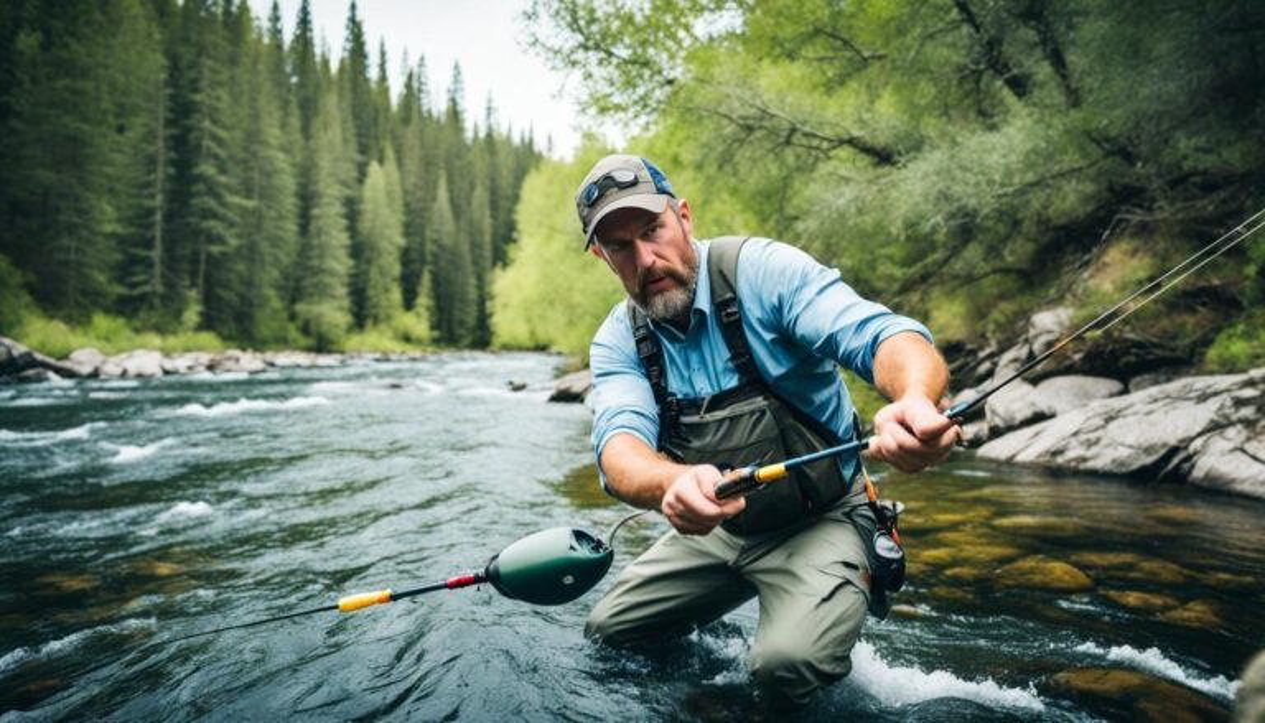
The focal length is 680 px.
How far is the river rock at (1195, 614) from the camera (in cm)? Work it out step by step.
Opposite edges: (1159, 615), (1224, 621)
Physical span ≈ 33.9 cm
Apparent span = √((1224 − 1159)² + (621 − 615)²) = 65 px
Depth = focal length × physical span ÷ apparent span = 680 × 33.9 ÷ 65 = 354.6 cm
